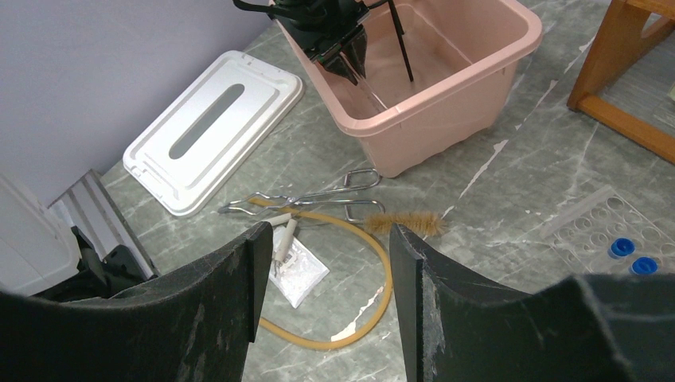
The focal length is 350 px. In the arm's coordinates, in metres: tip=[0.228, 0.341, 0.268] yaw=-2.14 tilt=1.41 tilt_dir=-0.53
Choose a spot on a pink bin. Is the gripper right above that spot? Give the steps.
Pink bin: pixel (470, 37)
Where the gripper would land: (401, 326)
Error right in the image ≈ 0.122 m
Error up in the image ≈ 0.318 m
Image right, in the arm's axes = (cos(yaw), sin(yaw)) = (cos(-2.14), sin(-2.14)) = (-0.539, -0.842)
Image up, in the arm's axes = (-sin(yaw), cos(yaw)) = (0.842, -0.539)
Move = error right × image right + error up × image up = 0.122 × (-0.539, -0.842) + 0.318 × (0.842, -0.539) = (0.202, -0.274) m
New position = tip + move = (0.228, 0.341) + (0.202, -0.274) = (0.430, 0.067) m
Distance to move = √(0.202² + (-0.274)²) = 0.340 m
Lined up (within 0.02 m)? 0.340 ≥ 0.02, so no
